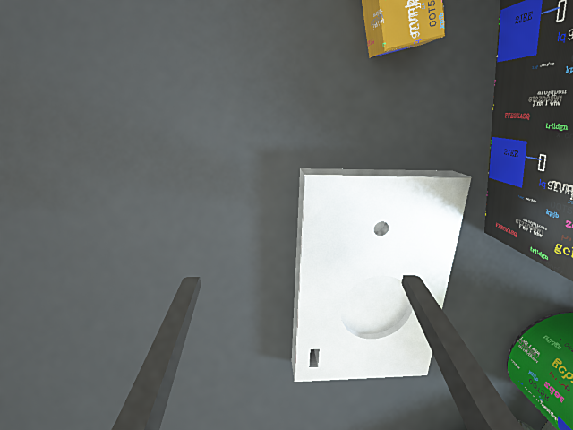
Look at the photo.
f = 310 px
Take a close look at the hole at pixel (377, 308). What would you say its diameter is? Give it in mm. 46
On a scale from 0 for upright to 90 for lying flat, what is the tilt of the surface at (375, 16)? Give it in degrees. 0
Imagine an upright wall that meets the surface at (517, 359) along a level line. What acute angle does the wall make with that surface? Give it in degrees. 0
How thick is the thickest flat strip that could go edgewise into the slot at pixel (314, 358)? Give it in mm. 6
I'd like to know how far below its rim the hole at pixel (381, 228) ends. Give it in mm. 7
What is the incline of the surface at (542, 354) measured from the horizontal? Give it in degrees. 90
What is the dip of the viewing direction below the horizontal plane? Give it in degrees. 70
